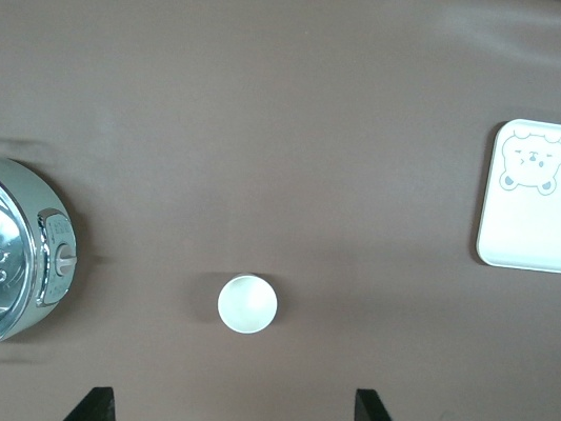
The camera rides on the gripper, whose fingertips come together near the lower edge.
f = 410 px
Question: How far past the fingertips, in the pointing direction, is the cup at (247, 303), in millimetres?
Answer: Roughly 369 mm.

